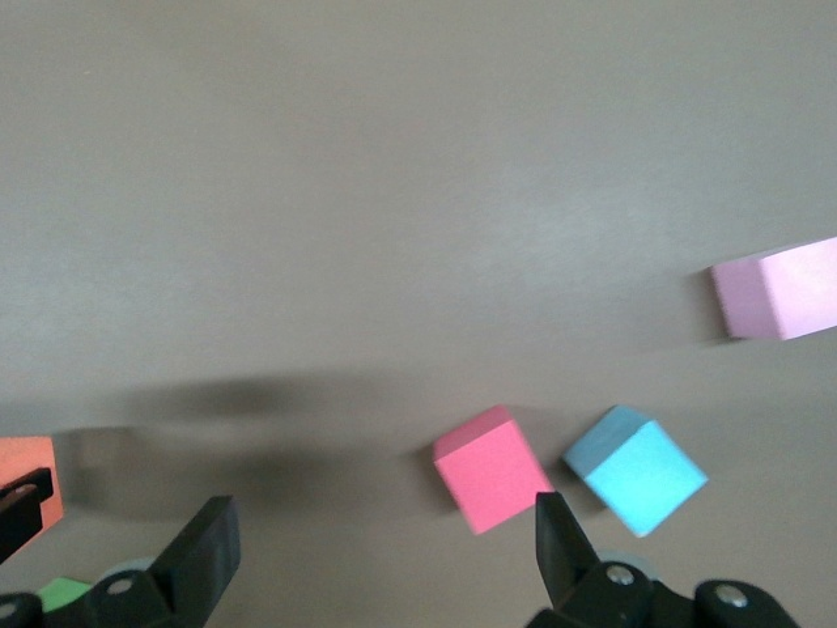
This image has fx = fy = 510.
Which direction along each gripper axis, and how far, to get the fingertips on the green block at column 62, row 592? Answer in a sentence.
The end effector reaches the green block at column 62, row 592 with its fingertips after moving 27.6 centimetres to the left, 18.8 centimetres down and 22.2 centimetres forward.
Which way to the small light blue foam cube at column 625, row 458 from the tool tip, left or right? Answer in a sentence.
With the gripper as reference, the small light blue foam cube at column 625, row 458 sits to the right.
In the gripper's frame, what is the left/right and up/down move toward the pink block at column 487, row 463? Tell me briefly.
Move 5.7 centimetres to the right and 6.2 centimetres down.
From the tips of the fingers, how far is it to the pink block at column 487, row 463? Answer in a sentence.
The pink block at column 487, row 463 is located 19.5 centimetres from the end effector's fingertips.
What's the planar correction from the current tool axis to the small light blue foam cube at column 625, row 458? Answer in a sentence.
Move the gripper 15.2 centimetres to the right and 5.8 centimetres down.
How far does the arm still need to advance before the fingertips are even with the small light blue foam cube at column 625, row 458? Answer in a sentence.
The remaining forward travel before the fingers are even with the small light blue foam cube at column 625, row 458 is 17.3 centimetres.
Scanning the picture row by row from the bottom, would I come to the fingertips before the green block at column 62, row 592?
No.
